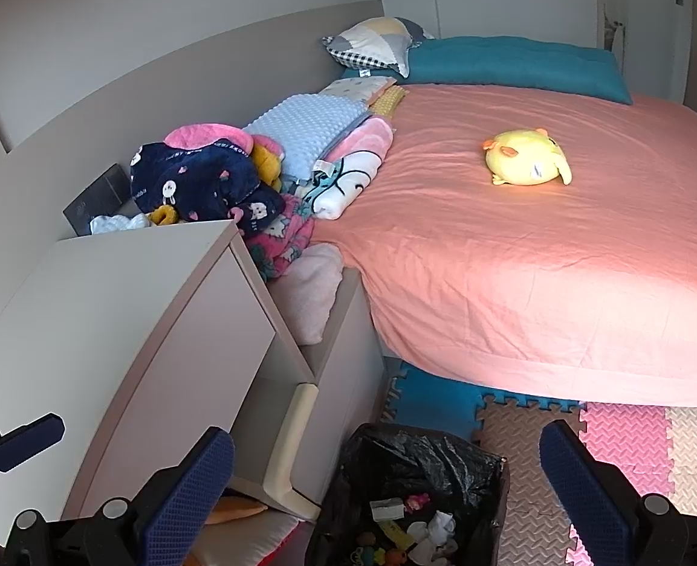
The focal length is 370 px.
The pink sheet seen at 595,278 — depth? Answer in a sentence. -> Its depth is about 60.3 cm.
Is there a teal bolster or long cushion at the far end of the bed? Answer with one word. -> Yes
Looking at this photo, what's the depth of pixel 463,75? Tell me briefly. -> 148.4 cm or so.
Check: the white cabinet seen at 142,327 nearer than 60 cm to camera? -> Yes.
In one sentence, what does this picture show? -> A bedroom seen from a robot gripper, with a yellow plush toy on a bed, a pile of clothes and blankets beside it, a pale cabinet, and a bin lined with a black bag on a floor of foam mats.
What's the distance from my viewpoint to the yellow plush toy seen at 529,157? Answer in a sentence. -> The yellow plush toy seen at 529,157 sits about 76.3 cm away.
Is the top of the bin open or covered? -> Open, with items visible inside
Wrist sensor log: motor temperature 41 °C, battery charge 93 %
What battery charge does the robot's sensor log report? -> 93 %
